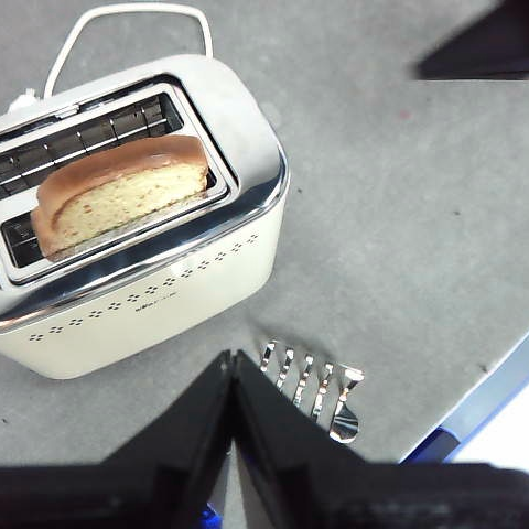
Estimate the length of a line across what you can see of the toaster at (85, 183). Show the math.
True size ~ 21.3 cm
Opposite edges: (43, 99), (163, 339)
Size in the image = sqrt((163 - 43)**2 + (339 - 99)**2) = 268 px
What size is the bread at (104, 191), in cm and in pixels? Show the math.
True size ~ 11.0 cm
Opposite edges: (32, 223), (202, 148)
Size in the image = sqrt((202 - 32)**2 + (223 - 148)**2) = 186 px
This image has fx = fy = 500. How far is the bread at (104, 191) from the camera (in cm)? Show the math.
Depth = focal length * true size / size in the image = 500 * 11.0 / 186 = 29.6 cm
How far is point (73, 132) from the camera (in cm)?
35.3
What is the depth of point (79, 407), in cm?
45.2
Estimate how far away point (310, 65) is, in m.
0.601
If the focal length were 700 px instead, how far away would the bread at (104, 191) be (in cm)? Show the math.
Depth = focal length * true size / size in the image = 700 * 11.0 / 186 = 41.4 cm
